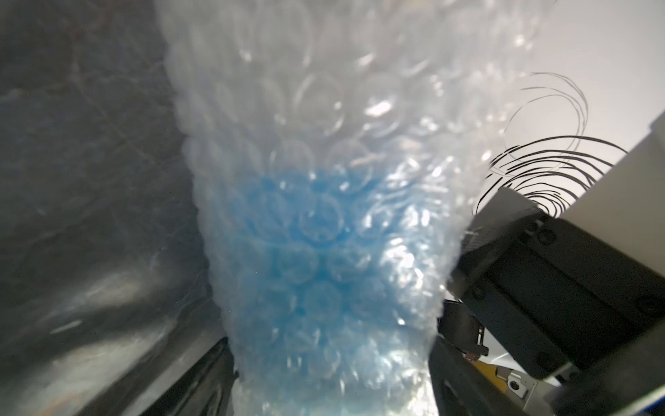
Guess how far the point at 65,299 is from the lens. 6.1 cm.
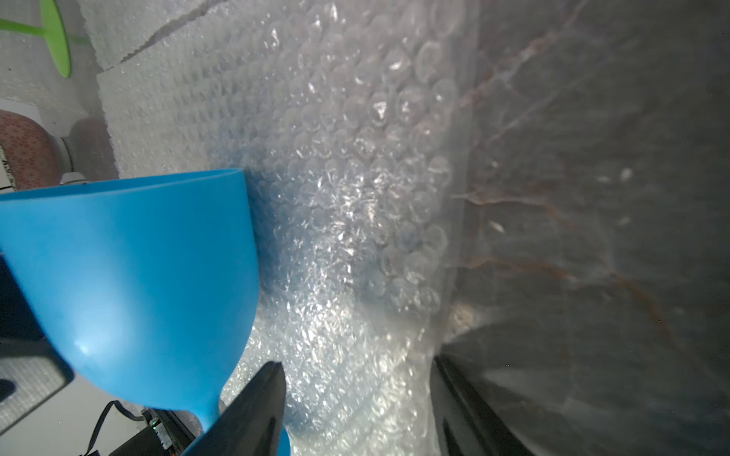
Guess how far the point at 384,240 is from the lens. 9.7 cm.
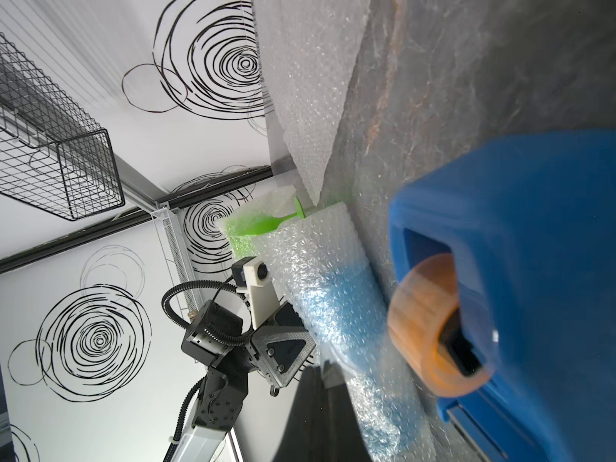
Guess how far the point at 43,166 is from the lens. 48.8 cm.
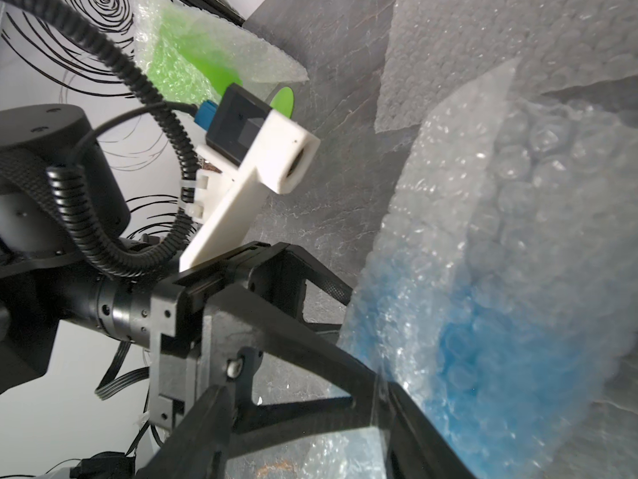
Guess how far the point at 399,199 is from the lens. 12.7 cm.
